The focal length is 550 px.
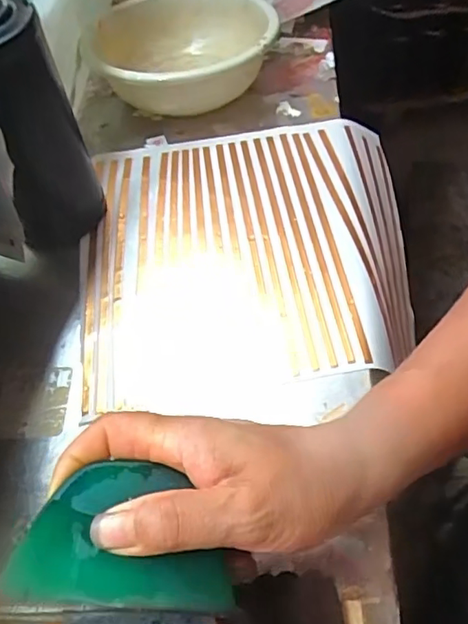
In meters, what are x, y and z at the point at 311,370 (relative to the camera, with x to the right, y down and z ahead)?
(0.052, 0.039, 0.368)

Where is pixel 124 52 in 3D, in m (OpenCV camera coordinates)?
(-0.116, -0.276, 0.580)

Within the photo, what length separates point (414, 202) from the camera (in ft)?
3.75

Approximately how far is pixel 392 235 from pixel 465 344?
252 millimetres

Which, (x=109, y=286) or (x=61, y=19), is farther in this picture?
(x=61, y=19)

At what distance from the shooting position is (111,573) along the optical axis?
21.3 centimetres

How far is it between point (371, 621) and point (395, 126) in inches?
52.05

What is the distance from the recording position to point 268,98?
565 millimetres

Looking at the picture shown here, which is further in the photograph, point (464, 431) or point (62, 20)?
point (62, 20)

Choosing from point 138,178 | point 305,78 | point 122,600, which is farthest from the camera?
point 305,78

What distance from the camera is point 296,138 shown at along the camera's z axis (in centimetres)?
51.7

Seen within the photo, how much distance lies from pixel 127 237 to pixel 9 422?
0.17 m

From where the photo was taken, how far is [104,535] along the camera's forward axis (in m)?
0.22

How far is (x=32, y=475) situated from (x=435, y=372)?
251 mm

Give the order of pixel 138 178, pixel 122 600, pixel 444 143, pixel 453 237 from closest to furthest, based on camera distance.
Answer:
1. pixel 122 600
2. pixel 138 178
3. pixel 453 237
4. pixel 444 143

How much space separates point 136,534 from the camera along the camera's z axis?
214 mm

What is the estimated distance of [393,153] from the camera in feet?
4.76

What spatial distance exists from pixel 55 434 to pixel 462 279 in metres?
0.87

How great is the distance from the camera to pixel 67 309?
1.602 feet

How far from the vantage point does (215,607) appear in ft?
0.69

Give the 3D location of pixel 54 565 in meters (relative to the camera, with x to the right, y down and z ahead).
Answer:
(-0.069, 0.097, 0.212)

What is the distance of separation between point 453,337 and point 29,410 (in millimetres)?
274

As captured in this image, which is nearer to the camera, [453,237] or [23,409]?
[23,409]
